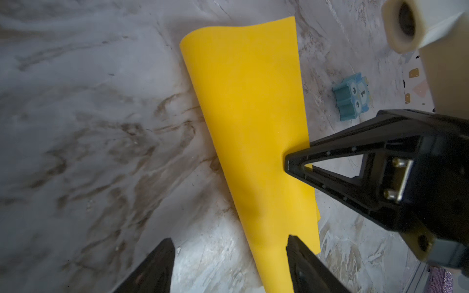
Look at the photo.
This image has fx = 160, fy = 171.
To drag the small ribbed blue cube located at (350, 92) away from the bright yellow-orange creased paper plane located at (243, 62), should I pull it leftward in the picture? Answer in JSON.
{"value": "no"}
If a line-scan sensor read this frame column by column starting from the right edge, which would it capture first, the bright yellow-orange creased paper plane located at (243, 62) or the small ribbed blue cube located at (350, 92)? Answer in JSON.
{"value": "the small ribbed blue cube"}
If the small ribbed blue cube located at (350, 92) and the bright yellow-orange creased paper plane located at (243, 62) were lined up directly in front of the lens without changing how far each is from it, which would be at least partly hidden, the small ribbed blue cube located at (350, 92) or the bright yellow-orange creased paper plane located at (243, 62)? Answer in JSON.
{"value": "the small ribbed blue cube"}
